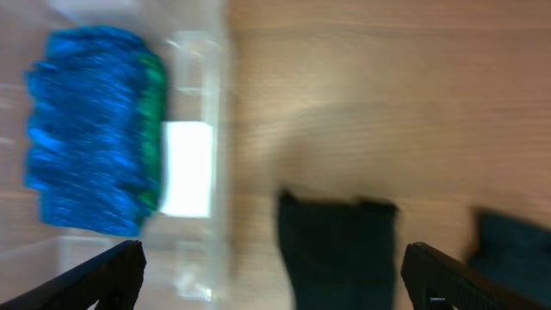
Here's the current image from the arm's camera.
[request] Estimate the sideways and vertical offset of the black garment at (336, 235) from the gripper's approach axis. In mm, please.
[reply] 79 mm right, then 170 mm down.
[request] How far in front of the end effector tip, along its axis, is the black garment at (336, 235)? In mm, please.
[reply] Roughly 208 mm.
